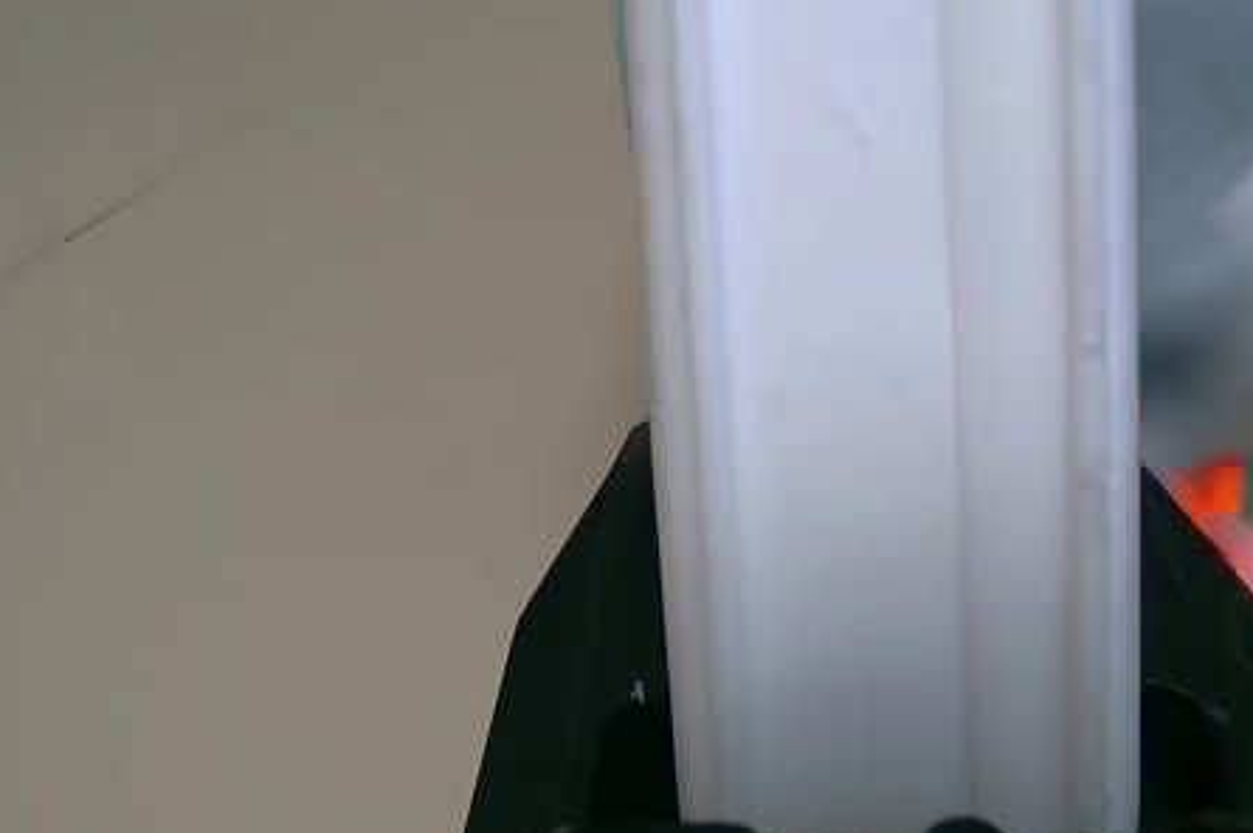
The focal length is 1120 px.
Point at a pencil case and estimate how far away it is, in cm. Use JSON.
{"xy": [888, 265], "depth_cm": 6.4}
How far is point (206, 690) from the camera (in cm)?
31.3
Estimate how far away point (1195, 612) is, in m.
0.081
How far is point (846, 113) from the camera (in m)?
0.063
